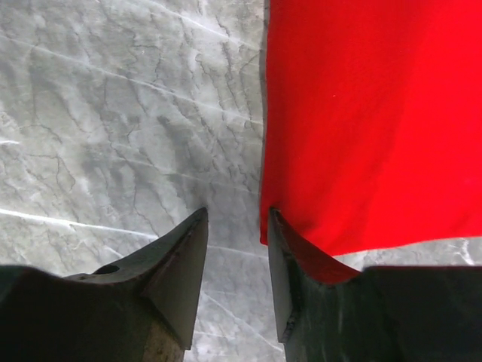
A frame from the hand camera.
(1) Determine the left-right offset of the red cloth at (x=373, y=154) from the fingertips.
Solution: 2.6 in right, roughly.
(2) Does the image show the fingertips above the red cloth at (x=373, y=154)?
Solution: No.
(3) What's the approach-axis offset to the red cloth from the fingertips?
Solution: That'd be 0.8 in.
